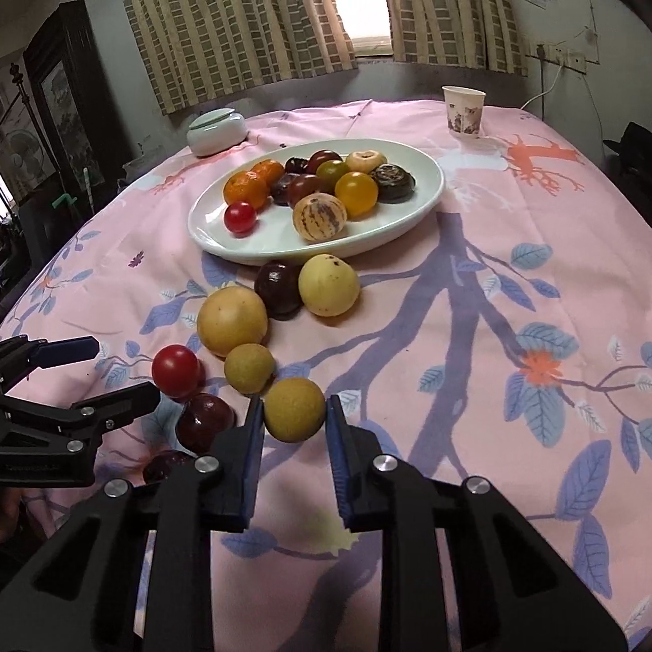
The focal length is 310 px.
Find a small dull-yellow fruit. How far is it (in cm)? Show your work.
Pixel: (249, 367)
Opposite edges: (233, 387), (265, 347)
Span in pixels = sqrt((265 - 233)**2 + (387 - 347)**2) = 51 px
Physical span ~ 2.9 cm
Distance = focal length * physical span / span in pixels = 310 * 2.9 / 51 = 17.6 cm
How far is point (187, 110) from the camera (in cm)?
116.3
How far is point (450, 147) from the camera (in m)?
0.347
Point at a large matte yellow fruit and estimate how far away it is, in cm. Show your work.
Pixel: (232, 320)
Opposite edges: (197, 332), (264, 306)
Span in pixels = sqrt((264 - 197)**2 + (332 - 306)**2) = 72 px
Physical span ~ 4.4 cm
Distance = focal length * physical span / span in pixels = 310 * 4.4 / 72 = 18.9 cm
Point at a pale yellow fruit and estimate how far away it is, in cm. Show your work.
Pixel: (329, 284)
Opposite edges: (301, 269), (354, 305)
Span in pixels = sqrt((354 - 301)**2 + (305 - 269)**2) = 64 px
Physical span ~ 3.9 cm
Distance = focal length * physical span / span in pixels = 310 * 3.9 / 64 = 18.9 cm
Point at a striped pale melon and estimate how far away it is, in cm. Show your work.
Pixel: (319, 217)
Opposite edges: (292, 217), (347, 217)
Span in pixels = 347 - 292 = 55 px
Physical span ~ 4.3 cm
Distance = focal length * physical span / span in pixels = 310 * 4.3 / 55 = 24.2 cm
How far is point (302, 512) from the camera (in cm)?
12.2
